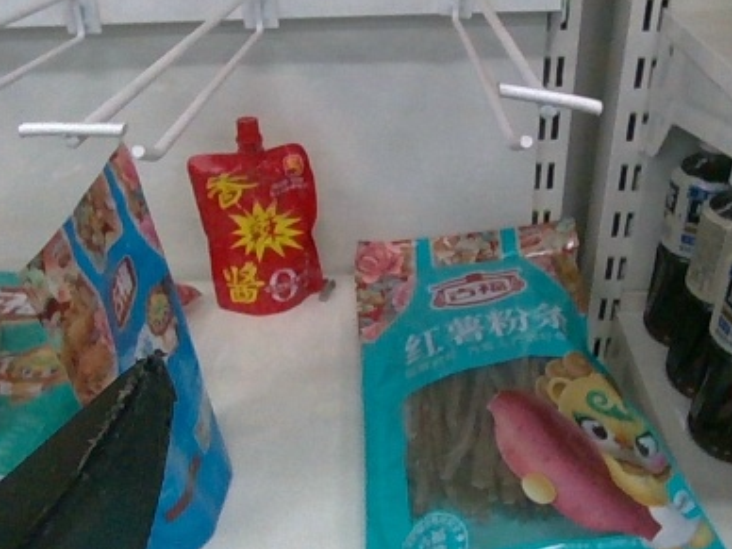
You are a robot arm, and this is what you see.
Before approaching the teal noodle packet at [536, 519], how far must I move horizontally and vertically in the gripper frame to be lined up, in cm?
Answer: right by 6.5 cm and down by 28.7 cm
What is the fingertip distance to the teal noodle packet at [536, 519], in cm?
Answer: roughly 35.7 cm
